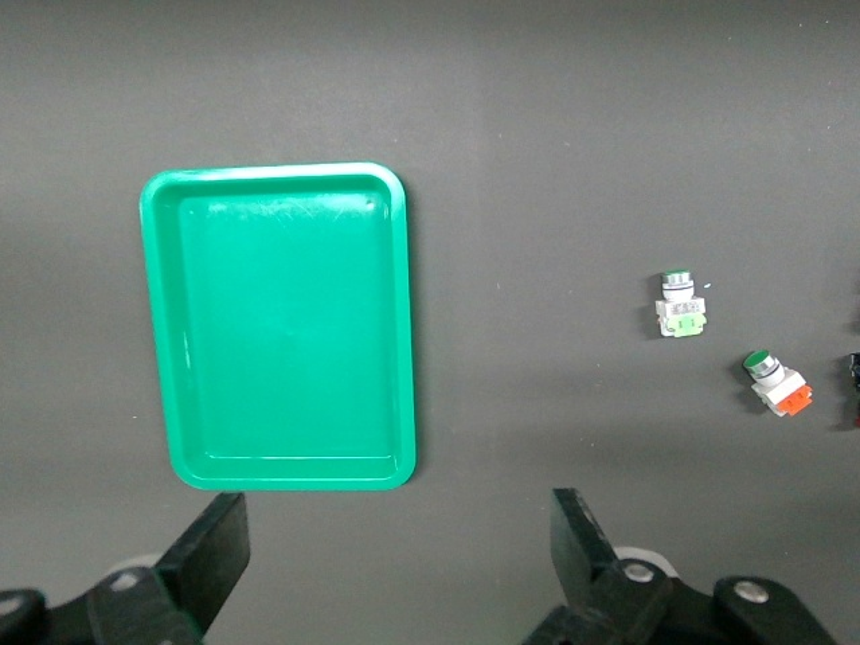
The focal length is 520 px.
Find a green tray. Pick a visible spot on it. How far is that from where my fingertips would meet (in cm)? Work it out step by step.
Where the fingertips would meet: at (401, 525), depth ≈ 16.4 cm
Green tray: at (278, 265), depth ≈ 53.9 cm
Ahead = object depth - fingertip depth = 53.9 - 16.4 = 37.5 cm
Right of the fingertips ≈ -15.1 cm
Down from the fingertips ≈ -12.7 cm
Straight-line distance = sqrt(ahead^2 + right^2 + down^2) = sqrt(37.5^2 + (-15.1)^2 + (-12.7)^2) = 42.4 cm
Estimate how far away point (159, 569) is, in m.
0.114
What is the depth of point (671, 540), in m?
0.566
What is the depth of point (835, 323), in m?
0.515
